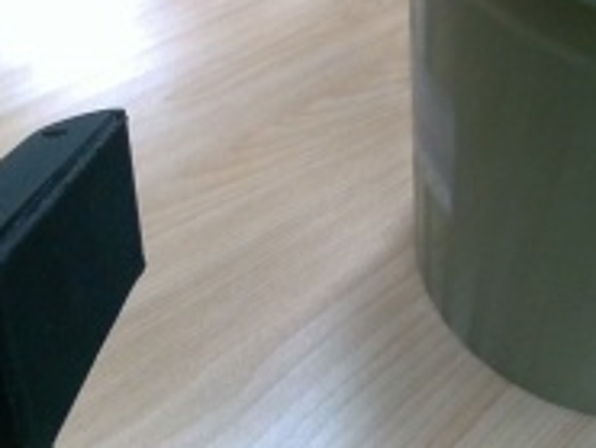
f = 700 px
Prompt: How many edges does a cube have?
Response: Twelve edges

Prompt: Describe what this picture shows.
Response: A dull green, cylinder-shaped object stands on a light wood-grain surface, with a dark, angular piece at the left edge.

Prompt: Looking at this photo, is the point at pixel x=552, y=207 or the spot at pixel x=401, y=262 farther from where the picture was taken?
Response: The spot at pixel x=401, y=262

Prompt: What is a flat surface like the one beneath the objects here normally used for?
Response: It is normally used for resting things on.

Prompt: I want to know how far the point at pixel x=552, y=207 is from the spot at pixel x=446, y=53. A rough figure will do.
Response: Approximately 2 inches

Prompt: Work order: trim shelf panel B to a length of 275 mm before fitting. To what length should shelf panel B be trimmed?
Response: Shelf panel B should be trimmed to 275 mm.

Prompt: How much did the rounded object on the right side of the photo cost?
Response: Can't tell from the photo

